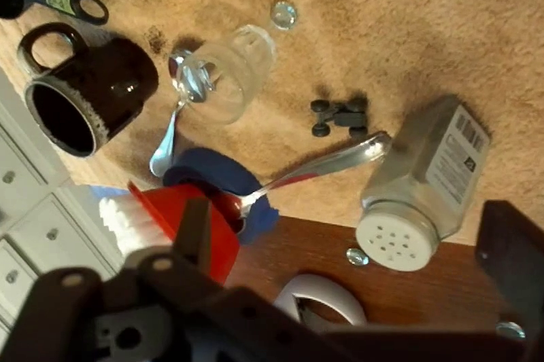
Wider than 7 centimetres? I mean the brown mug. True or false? True.
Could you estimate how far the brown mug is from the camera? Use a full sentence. The distance from the camera to the brown mug is 38.7 centimetres.
